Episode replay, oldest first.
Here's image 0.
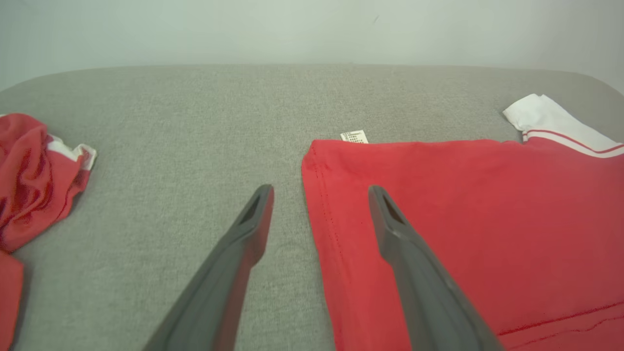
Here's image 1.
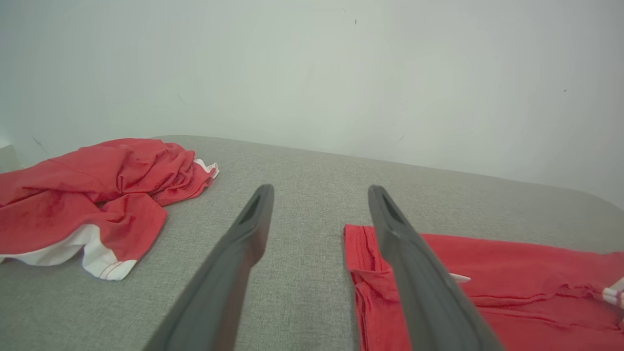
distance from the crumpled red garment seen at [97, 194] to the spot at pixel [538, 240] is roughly 517 mm
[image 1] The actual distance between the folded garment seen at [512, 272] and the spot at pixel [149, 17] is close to 782 mm.
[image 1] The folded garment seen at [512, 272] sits 228 mm from the camera.
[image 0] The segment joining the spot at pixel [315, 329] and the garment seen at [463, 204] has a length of 165 mm.
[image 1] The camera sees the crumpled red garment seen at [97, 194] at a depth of 224 mm.
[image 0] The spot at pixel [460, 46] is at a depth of 536 mm.
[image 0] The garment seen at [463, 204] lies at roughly 208 mm from the camera.
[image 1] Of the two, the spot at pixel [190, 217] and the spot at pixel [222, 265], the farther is the spot at pixel [190, 217].
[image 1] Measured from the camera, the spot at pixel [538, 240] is 290 mm away.
